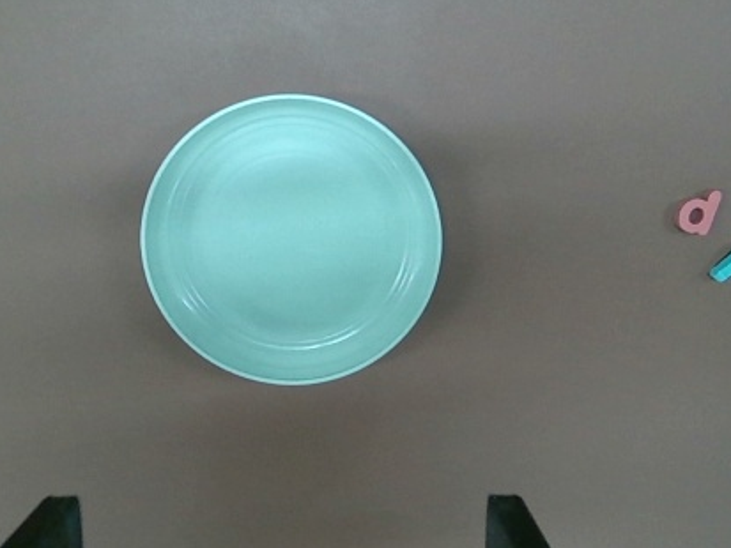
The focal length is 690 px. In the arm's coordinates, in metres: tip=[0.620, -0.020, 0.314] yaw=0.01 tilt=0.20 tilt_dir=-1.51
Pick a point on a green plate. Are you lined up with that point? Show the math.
Green plate: pixel (291, 239)
Where the gripper would land: (307, 210)
Offset right in the picture ≈ -0.012 m
Offset up in the picture ≈ -0.020 m
Picture right, in the arm's axes = (cos(yaw), sin(yaw)) = (cos(0.01), sin(0.01)) = (1.000, 0.010)
Picture up, in the arm's axes = (-sin(yaw), cos(yaw)) = (-0.010, 1.000)
Move = offset right × picture right + offset up × picture up = -0.012 × (1.000, 0.010) + (-0.020) × (-0.010, 1.000) = (-0.012, -0.020) m
Goal = tip + move = (0.620, -0.020) + (-0.012, -0.020) = (0.608, -0.040) m
Length of the move = √((-0.012)² + (-0.020)²) = 0.023 m
Lined up (within 0.02 m)? 0.023 ≥ 0.02, so no
